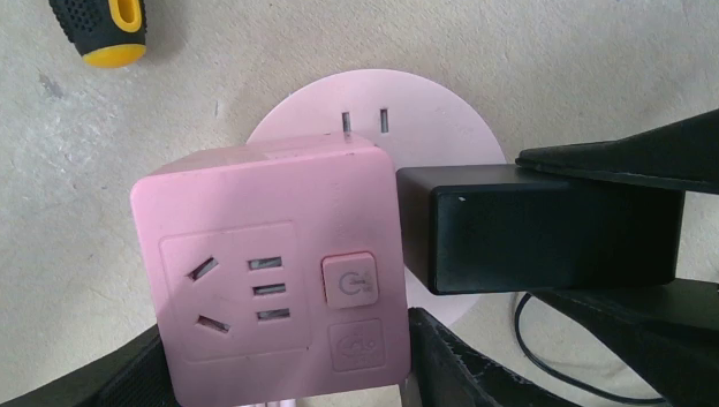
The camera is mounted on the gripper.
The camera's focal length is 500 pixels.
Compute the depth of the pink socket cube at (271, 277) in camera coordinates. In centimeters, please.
10.6 centimeters.
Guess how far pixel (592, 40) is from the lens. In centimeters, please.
19.3 centimeters.
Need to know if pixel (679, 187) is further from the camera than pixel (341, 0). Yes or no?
No.
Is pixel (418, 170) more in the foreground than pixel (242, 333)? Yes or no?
No.
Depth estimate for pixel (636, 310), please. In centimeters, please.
11.9 centimeters.
